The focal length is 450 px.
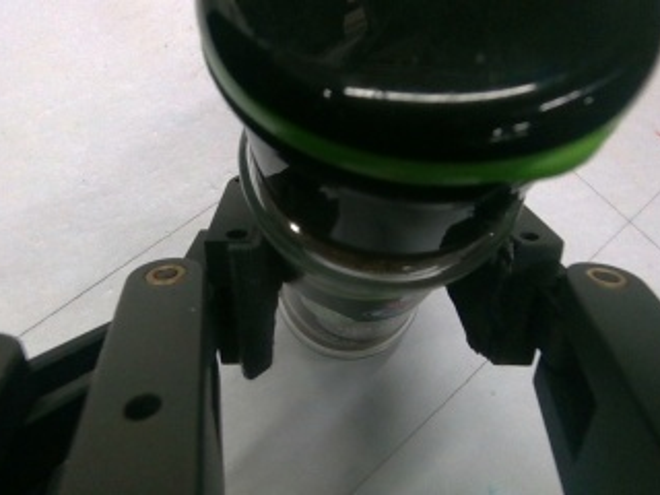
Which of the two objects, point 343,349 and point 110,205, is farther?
point 110,205

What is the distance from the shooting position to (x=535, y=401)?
130 mm

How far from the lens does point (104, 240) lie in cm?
14.3

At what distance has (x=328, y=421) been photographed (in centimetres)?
12.6

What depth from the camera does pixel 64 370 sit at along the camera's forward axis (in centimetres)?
6.9

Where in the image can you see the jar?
(409, 91)

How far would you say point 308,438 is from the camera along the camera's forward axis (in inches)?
4.89

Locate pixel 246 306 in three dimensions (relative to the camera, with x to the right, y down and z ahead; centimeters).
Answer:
(-1.5, 1.1, 8.1)

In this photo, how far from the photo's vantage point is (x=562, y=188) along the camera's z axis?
0.507 ft

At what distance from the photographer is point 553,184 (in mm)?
155

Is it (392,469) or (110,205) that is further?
(110,205)

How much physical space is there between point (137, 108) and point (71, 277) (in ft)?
0.213

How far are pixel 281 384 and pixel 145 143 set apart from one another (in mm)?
95

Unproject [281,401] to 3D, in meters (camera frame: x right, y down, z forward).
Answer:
(-0.014, 0.044, 0.128)

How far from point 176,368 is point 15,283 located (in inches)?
4.42

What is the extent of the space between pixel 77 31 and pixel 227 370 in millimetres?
144

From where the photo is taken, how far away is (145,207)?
0.148 m

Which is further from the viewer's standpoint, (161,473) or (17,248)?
(17,248)
